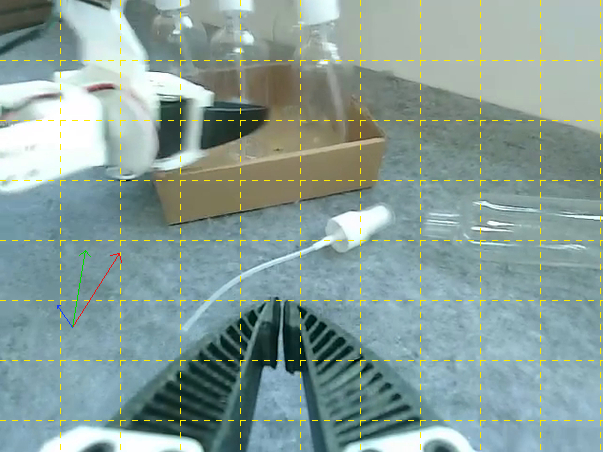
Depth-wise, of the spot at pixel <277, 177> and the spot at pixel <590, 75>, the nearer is the spot at pixel <277, 177>.
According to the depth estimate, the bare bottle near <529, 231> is 0.276 metres from the camera.
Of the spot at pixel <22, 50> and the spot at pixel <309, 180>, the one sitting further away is the spot at pixel <22, 50>.
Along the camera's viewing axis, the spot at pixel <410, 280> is 0.247 metres out.
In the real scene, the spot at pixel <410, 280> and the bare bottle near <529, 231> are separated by 0.095 metres, point to point.
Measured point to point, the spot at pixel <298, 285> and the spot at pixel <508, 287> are 0.121 metres apart.
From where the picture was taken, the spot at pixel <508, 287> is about 0.243 metres away.
